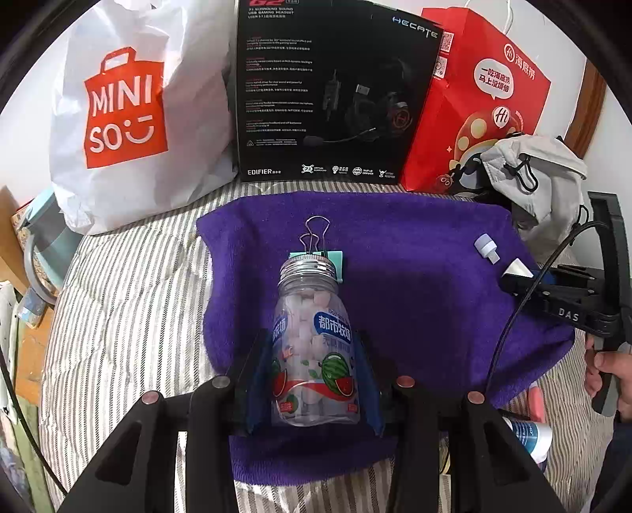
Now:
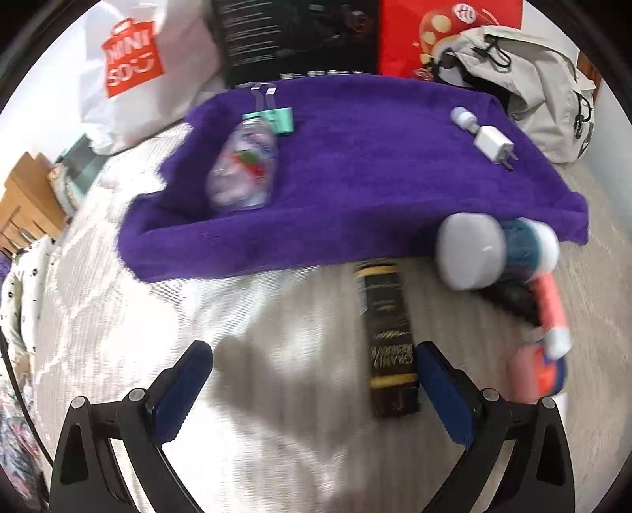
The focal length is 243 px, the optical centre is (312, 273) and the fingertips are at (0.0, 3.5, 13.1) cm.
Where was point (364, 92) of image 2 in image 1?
[406, 216]
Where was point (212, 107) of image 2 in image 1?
[239, 226]
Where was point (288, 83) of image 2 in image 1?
[333, 199]
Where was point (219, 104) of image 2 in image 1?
[247, 221]
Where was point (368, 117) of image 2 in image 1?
[411, 252]
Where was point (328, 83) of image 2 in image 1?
[373, 204]
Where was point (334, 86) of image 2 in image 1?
[379, 208]
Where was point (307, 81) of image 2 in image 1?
[351, 199]
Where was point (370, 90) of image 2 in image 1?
[412, 214]
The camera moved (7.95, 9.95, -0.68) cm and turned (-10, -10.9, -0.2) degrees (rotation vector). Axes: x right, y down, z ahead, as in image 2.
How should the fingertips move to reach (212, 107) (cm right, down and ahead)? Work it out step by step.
Match in image 1: (239, 226)
Lens distortion: too large to triangulate
Depth ≈ 18.8 cm
Right of the camera ≈ -10.1 cm
Down from the camera ≈ -16.9 cm
From the fingertips = (right, down, depth) - fingertips = (-10.1, -16.9, 18.8) - (0.0, 3.5, 13.1) = (-10.1, -20.4, 5.7) cm
Would the fingertips close on that exact spot? no
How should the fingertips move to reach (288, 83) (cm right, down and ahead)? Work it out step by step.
Match in image 1: (333, 199)
Lens distortion: too large to triangulate
Depth ≈ 19.8 cm
Right of the camera ≈ -2.5 cm
Down from the camera ≈ -20.2 cm
From the fingertips = (right, down, depth) - fingertips = (-2.5, -20.2, 19.8) - (0.0, 3.5, 13.1) = (-2.5, -23.7, 6.7) cm
Would the fingertips close on that exact spot? no
